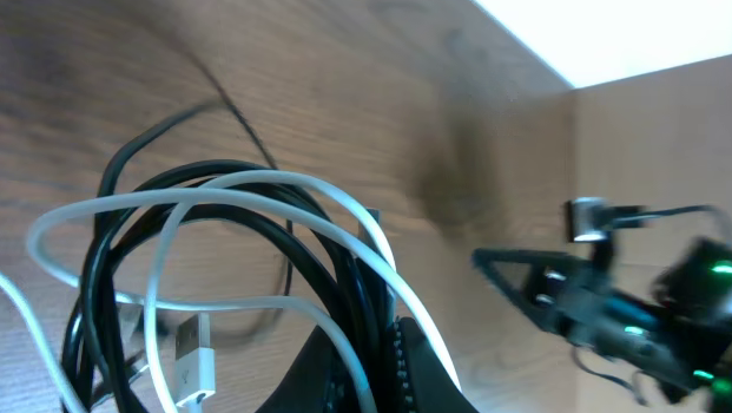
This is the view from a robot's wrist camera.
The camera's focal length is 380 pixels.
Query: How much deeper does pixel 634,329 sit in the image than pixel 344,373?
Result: ~24.1 centimeters
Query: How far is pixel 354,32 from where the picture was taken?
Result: ~38.8 centimeters
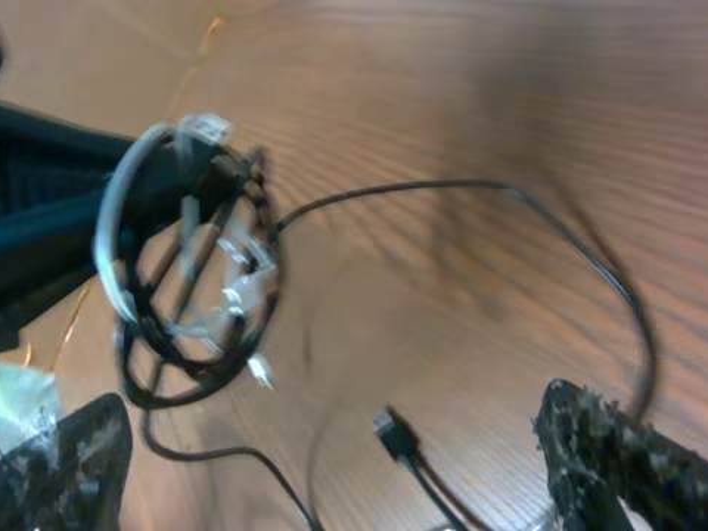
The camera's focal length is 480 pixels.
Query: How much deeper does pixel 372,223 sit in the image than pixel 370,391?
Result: ~4.9 centimeters
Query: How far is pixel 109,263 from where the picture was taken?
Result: ~14.8 centimeters
